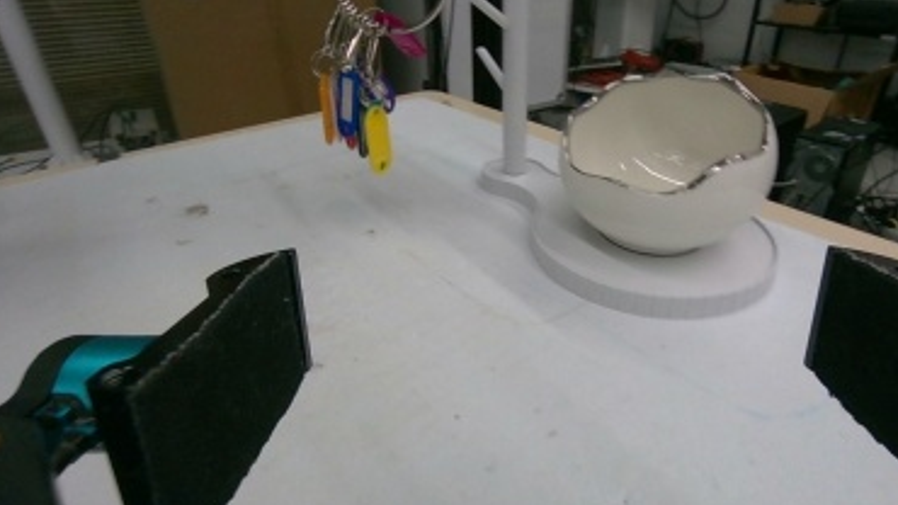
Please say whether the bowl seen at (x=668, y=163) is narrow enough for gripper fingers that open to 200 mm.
Yep.
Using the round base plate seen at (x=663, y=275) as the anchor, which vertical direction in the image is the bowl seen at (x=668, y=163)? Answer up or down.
Up.
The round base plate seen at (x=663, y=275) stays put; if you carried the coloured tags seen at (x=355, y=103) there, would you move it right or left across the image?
Right.
